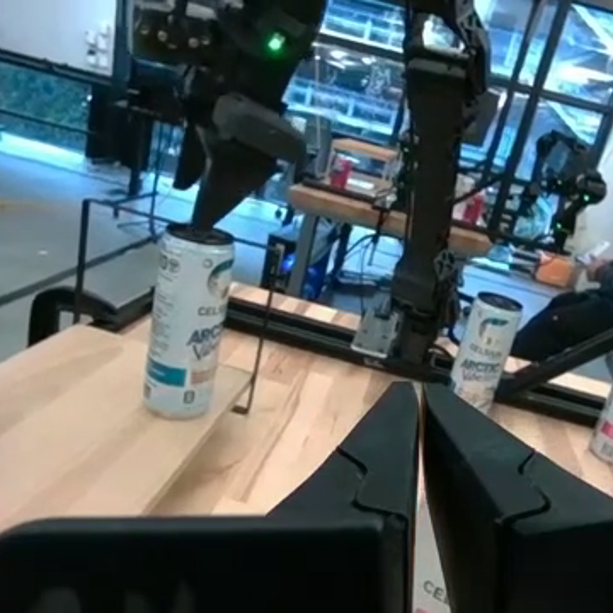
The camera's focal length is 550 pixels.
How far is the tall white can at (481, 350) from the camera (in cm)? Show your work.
Actual size ≈ 5.7 cm
Endpoints: (459, 343), (506, 359)
Size in pixels = √((506 - 459)² + (359 - 343)²) = 50 px
Distance = focal length × actual size / size in pixels = 550 × 5.7 / 50 = 62.7 cm
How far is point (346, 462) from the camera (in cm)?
7.2
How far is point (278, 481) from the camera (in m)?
0.49
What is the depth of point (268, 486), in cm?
48.4
